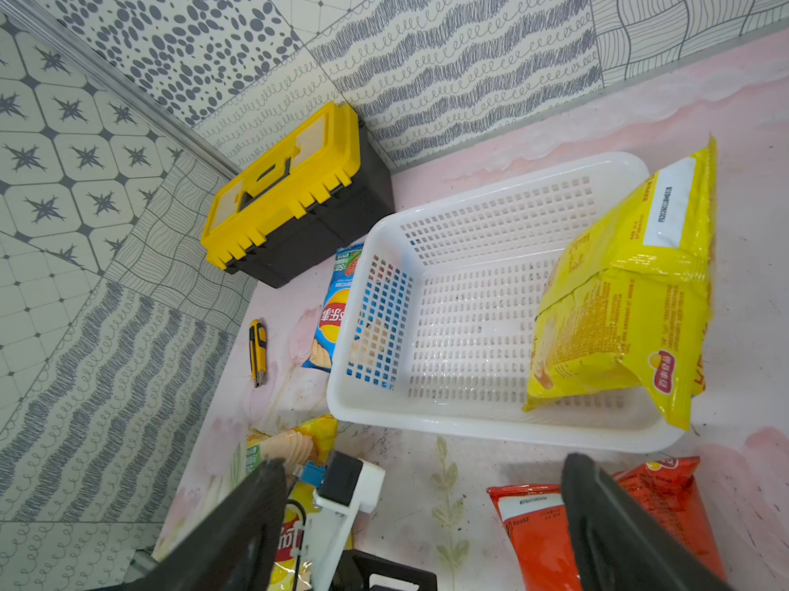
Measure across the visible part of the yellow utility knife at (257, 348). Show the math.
Real span ≈ 13.8 cm
Edge pixels: (257, 319), (257, 386)
Span in the image = 386 − 319 = 67 px
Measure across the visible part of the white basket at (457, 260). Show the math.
Real span ≈ 27.1 cm
Edge pixels: (475, 190), (507, 439)
Span in the image = √((507 − 475)² + (439 − 190)²) = 251 px
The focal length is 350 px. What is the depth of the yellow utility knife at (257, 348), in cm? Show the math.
Depth = focal length × real span / span in the image = 350 × 13.8 / 67 = 72.1 cm
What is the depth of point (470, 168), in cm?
61.9
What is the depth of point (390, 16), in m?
0.519
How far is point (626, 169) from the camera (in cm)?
34.6
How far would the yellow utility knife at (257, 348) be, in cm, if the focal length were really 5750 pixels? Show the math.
Depth = focal length × real span / span in the image = 5750 × 13.8 / 67 = 1184.3 cm
